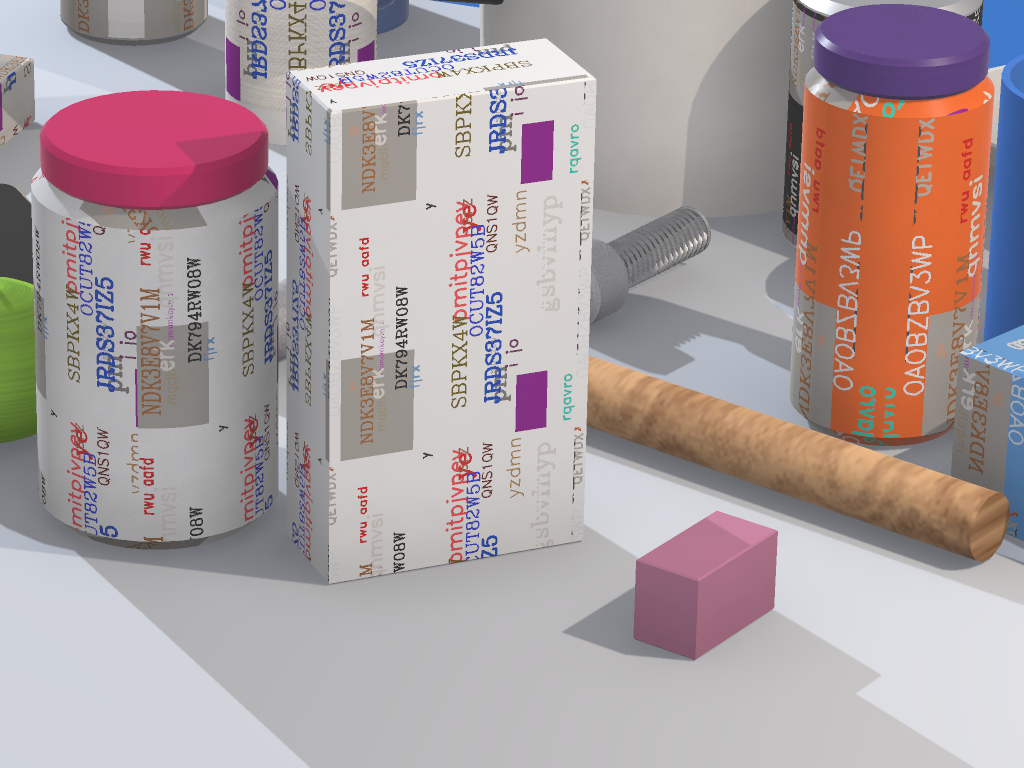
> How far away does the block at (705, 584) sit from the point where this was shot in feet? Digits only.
4.9
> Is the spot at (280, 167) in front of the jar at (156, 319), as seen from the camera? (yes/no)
no
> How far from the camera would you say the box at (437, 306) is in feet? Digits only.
4.9
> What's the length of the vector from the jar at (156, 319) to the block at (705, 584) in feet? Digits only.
0.7
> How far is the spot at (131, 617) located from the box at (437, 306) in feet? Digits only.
0.5
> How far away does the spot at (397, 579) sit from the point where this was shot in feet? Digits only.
5.1
